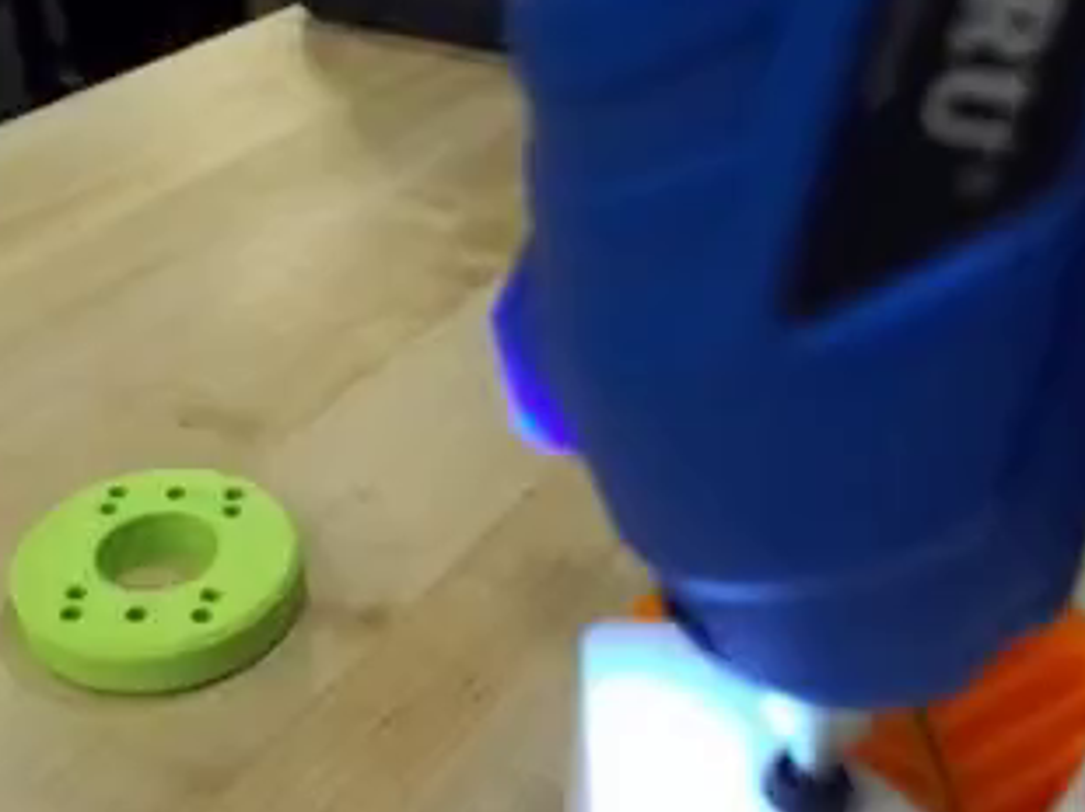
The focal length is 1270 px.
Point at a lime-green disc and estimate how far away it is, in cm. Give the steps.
Position in the image: (159, 568)
Edge pixels: (12, 581), (299, 581)
Size in the image = 299 - 12 = 287 px
True size: about 8.7 cm
Distance from the camera = focal length * true size / size in the image = 1270 * 8.7 / 287 = 38.5 cm
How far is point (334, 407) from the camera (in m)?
0.501
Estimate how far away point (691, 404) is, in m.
0.108
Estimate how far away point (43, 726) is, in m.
0.369
